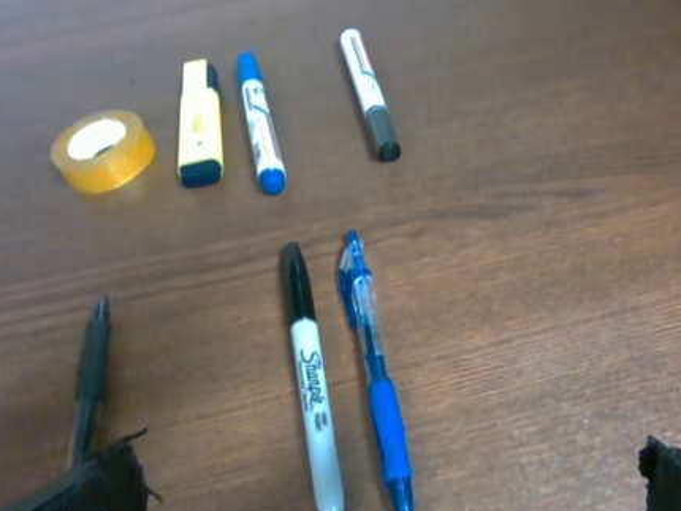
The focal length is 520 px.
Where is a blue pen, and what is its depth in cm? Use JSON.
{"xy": [355, 274], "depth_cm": 25.1}
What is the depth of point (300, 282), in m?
0.251
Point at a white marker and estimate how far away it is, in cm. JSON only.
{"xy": [315, 405], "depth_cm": 20.9}
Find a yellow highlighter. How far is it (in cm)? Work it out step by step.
Location: (200, 136)
Opposite edges: (179, 123), (220, 123)
Apparent size = 220 - 179 = 41 px
Real size: about 2.6 cm
Depth = focal length * real size / apparent size = 520 * 2.6 / 41 = 33.0 cm
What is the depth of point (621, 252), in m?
0.259
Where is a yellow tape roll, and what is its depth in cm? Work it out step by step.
Location: (105, 149)
Opposite edges: (64, 177), (144, 124)
Apparent size = sqrt((144 - 64)^2 + (177 - 124)^2) = 96 px
Real size: about 5.5 cm
Depth = focal length * real size / apparent size = 520 * 5.5 / 96 = 29.8 cm
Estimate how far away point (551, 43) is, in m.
0.374
